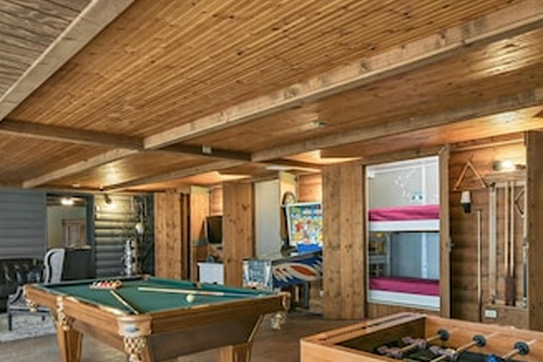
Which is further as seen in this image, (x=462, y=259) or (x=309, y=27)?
(x=462, y=259)

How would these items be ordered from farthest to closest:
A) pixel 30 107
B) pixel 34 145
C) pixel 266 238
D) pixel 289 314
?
pixel 266 238
pixel 289 314
pixel 34 145
pixel 30 107

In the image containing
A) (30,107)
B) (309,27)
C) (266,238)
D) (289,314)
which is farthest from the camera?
(266,238)

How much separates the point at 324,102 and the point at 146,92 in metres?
1.57

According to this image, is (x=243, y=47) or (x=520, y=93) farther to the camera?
(x=520, y=93)

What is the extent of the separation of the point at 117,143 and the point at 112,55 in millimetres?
2327

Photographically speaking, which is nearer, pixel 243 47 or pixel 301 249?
pixel 243 47

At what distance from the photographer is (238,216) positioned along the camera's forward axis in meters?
8.56

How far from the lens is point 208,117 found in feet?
14.4

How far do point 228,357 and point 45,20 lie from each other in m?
2.55

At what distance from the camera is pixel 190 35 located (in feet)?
8.50

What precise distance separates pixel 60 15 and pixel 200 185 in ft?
24.6

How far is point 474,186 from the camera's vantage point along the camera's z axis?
18.7 ft

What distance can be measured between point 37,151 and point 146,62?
3689 mm

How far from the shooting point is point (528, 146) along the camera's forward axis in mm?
4587

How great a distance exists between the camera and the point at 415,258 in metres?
6.47

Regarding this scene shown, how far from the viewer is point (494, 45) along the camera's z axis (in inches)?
114

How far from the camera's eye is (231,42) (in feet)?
8.92

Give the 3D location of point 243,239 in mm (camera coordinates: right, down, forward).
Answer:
(-599, 1259, 8427)

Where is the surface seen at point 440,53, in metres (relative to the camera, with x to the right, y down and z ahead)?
(1.02, -0.74, 2.72)

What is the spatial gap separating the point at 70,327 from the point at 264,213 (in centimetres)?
540

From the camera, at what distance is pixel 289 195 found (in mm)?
8271

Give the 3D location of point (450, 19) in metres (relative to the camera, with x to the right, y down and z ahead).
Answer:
(1.00, -0.88, 2.55)
